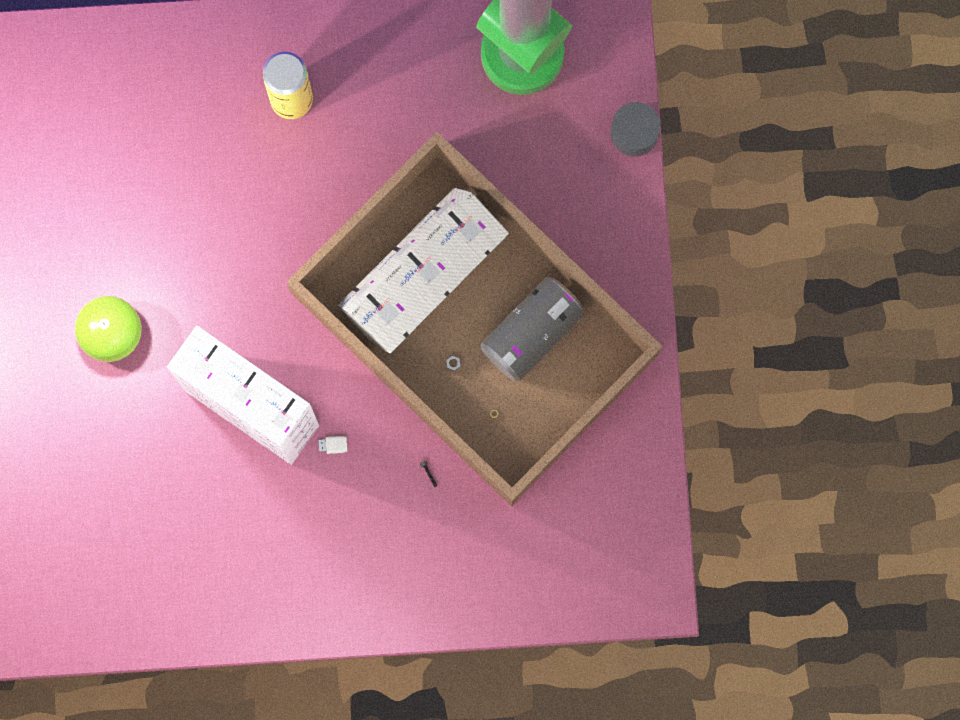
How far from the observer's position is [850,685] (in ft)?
13.061

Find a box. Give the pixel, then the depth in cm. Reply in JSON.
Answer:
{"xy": [423, 269], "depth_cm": 330.8}

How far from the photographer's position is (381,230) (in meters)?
3.399

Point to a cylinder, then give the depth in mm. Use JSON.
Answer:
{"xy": [635, 129], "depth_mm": 3382}

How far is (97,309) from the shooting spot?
10.876 feet

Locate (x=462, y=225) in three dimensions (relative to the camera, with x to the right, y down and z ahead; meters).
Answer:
(-0.021, -0.162, 3.314)

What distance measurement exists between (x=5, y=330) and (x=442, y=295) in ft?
1.786

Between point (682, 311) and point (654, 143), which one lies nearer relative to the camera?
point (654, 143)

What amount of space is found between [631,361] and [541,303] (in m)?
0.143

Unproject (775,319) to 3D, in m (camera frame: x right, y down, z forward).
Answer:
(0.437, -0.060, 4.062)

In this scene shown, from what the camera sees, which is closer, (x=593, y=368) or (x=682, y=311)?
(x=593, y=368)

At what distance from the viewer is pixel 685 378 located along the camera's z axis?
4048 millimetres

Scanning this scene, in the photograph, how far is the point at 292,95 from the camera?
10.844 feet

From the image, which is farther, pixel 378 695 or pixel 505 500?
pixel 378 695

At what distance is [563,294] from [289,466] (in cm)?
39.6

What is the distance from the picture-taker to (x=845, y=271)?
4073 millimetres

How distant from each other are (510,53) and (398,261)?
28.3cm

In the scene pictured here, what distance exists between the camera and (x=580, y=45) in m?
3.438

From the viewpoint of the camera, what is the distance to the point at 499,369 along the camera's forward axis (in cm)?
336.7
